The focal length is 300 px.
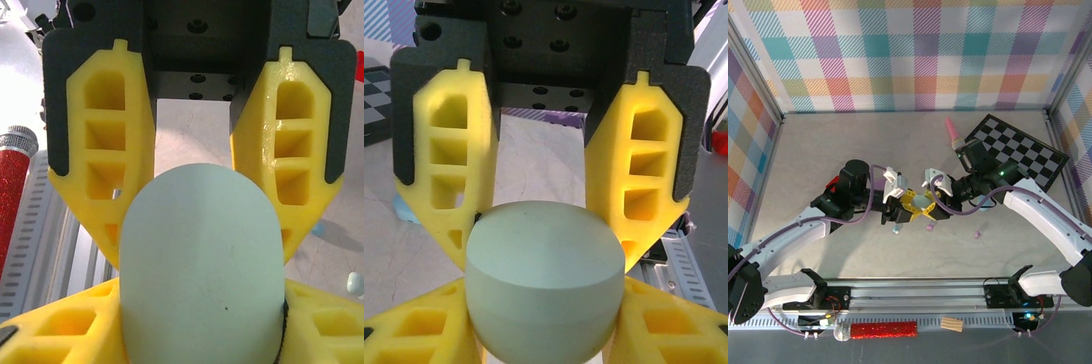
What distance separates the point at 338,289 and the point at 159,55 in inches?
11.38

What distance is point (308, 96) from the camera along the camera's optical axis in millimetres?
80

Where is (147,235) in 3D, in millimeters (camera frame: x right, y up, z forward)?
(-8, -13, 72)

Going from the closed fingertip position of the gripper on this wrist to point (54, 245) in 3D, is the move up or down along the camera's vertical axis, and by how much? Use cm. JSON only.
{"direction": "down", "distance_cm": 4.2}

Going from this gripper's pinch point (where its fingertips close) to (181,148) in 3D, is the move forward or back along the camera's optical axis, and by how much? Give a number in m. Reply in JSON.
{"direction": "forward", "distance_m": 0.314}

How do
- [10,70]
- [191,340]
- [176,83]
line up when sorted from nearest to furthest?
[191,340] < [176,83] < [10,70]

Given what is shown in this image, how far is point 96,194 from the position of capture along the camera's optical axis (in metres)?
0.087

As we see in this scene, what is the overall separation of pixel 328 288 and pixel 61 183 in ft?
0.975

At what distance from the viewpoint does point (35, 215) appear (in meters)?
0.399

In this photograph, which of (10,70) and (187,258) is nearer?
(187,258)

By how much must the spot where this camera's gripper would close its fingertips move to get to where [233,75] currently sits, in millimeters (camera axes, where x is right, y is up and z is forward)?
(13, 77, 22)

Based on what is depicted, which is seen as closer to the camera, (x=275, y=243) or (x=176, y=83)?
(x=275, y=243)

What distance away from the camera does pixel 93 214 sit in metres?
0.083

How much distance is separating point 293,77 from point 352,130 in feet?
1.149

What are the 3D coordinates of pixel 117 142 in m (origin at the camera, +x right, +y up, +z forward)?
(-0.019, 0.012, 0.089)

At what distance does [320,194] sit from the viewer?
0.082 m

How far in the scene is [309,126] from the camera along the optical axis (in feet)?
0.262

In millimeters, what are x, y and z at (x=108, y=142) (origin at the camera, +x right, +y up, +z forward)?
(-21, 12, 89)

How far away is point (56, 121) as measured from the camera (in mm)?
80

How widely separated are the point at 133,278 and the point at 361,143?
37.9 centimetres

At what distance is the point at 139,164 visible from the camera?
8.2cm

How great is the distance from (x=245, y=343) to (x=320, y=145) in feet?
0.180

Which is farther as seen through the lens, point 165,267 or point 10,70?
point 10,70

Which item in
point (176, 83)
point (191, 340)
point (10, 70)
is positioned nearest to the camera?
point (191, 340)

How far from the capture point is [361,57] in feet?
1.291

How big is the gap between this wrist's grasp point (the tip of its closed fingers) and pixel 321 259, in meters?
0.260

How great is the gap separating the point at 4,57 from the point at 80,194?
2.063ft
